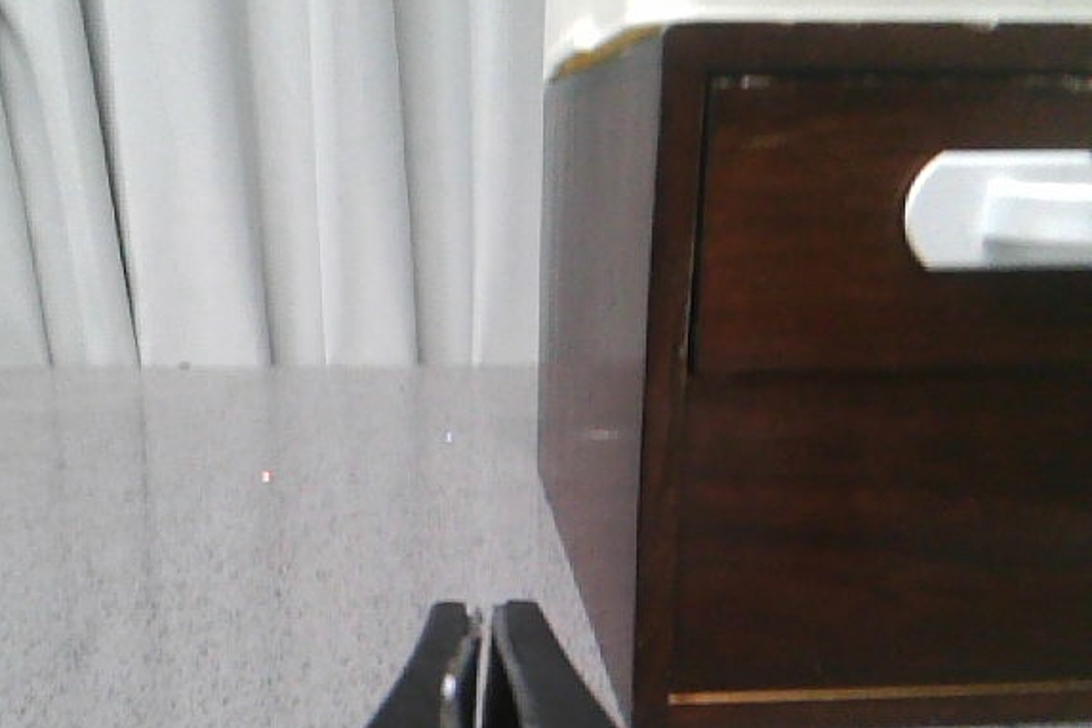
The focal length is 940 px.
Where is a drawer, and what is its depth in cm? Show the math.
Location: (810, 283)
Endpoints: (891, 75), (891, 370)
Span in the image = 370 − 75 = 295 px
Real span ≈ 8.0 cm
Depth = focal length × real span / span in the image = 940 × 8.0 / 295 = 25.5 cm
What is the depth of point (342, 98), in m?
0.706
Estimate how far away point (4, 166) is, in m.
0.723
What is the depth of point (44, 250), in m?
0.748
